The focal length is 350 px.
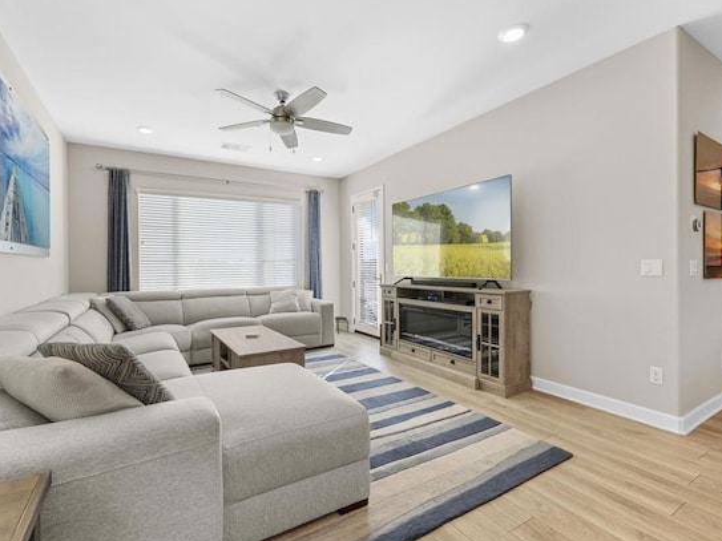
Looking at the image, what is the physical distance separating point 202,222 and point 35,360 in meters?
4.25

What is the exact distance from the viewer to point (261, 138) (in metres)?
4.17

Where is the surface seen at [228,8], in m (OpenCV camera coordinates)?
(-0.80, -1.56, 2.05)

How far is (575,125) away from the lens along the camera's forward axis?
117 inches

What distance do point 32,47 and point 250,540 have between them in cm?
331

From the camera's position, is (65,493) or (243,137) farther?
(243,137)

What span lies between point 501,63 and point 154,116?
3238mm

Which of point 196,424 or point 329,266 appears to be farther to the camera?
point 329,266

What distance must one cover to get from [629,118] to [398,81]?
5.64 ft

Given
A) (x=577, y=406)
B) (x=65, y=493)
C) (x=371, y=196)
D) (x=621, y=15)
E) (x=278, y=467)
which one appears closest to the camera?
(x=65, y=493)

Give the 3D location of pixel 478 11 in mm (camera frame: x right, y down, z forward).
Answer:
(694, -1557, 2164)

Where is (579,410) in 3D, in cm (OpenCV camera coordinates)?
(165, 106, 284)

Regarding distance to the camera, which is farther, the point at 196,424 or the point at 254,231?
the point at 254,231

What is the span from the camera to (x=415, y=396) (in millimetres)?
3031

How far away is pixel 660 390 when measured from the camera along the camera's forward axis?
256cm

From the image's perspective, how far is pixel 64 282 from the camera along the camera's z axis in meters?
3.90

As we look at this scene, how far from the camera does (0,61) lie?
2.07 meters

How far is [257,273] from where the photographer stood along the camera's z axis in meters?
5.52

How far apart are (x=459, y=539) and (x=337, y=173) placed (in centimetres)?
527

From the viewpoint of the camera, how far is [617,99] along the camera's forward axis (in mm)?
2732

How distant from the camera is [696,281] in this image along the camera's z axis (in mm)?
2648

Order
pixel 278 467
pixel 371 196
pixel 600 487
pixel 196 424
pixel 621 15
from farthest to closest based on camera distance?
pixel 371 196 → pixel 621 15 → pixel 600 487 → pixel 278 467 → pixel 196 424

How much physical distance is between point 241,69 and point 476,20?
5.57ft
